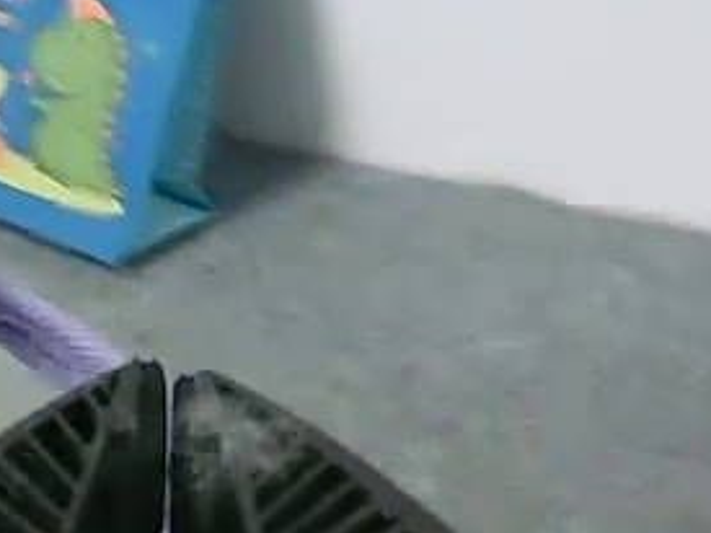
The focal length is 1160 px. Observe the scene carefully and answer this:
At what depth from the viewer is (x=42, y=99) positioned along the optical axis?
0.604 metres

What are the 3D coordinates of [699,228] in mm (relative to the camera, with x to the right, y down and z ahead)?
(153, -18, 537)

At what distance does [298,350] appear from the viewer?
0.496 metres

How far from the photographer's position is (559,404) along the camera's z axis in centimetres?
44.8

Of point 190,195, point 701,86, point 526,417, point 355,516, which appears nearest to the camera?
point 355,516

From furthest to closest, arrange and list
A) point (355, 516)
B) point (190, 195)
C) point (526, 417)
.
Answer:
point (190, 195) > point (526, 417) > point (355, 516)

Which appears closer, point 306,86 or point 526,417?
point 526,417

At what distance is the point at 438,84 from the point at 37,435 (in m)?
0.494

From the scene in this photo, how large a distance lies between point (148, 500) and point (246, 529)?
0.019 meters

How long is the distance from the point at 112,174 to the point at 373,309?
0.157 m

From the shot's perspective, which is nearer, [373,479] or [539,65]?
[373,479]

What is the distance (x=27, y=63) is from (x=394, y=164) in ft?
0.677

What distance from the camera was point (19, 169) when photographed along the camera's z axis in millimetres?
609

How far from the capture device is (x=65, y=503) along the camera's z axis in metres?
0.108

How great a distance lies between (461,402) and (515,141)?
172mm

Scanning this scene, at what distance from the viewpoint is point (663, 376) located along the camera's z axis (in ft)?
1.489

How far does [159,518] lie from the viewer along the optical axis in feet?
0.400

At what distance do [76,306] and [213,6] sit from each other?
0.530 feet

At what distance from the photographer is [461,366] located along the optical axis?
0.474 m

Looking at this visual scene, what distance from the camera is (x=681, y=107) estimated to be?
1.706ft

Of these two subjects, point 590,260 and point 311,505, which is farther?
point 590,260

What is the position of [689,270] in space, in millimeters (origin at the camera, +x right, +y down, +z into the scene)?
(141, 1, 512)

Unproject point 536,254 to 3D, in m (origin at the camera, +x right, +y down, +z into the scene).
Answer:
(0.082, -0.006, 0.537)
